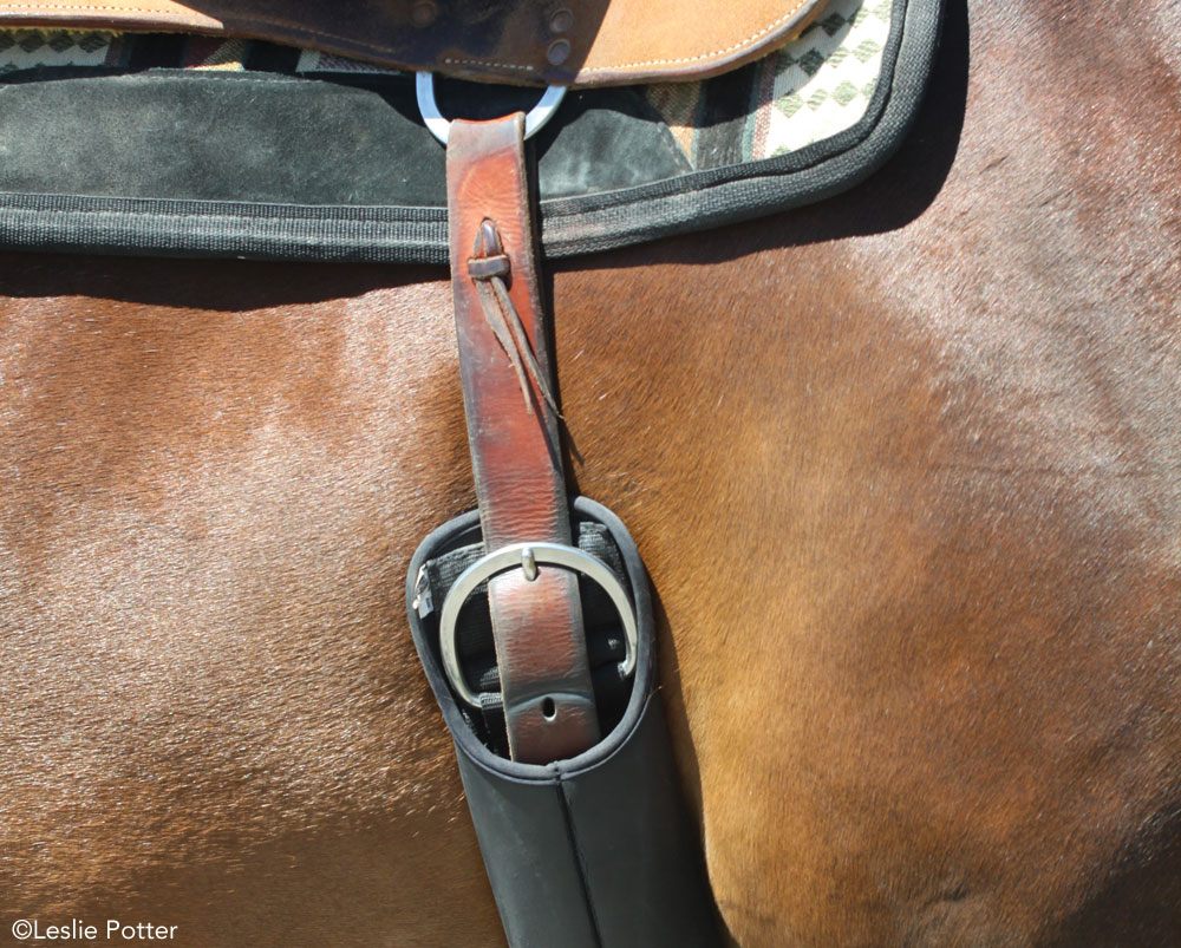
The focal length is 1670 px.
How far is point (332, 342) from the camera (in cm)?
84.8
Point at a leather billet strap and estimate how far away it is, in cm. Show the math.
Pixel: (517, 439)
Edge pixels: (480, 123), (550, 760)
Span in the image = √((550 - 480)² + (760 - 123)²) = 641 px
Real span ≈ 31.8 cm
Depth = focal length × real span / span in the image = 1670 × 31.8 / 641 = 82.8 cm
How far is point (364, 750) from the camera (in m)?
0.86
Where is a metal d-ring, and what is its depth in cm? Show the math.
Pixel: (529, 567)
Edge pixels: (439, 628), (614, 574)
Span in the image = √((614 - 439)² + (628 - 574)²) = 183 px
Real span ≈ 9.1 cm
Depth = focal length × real span / span in the image = 1670 × 9.1 / 183 = 83.0 cm
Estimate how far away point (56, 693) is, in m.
0.86
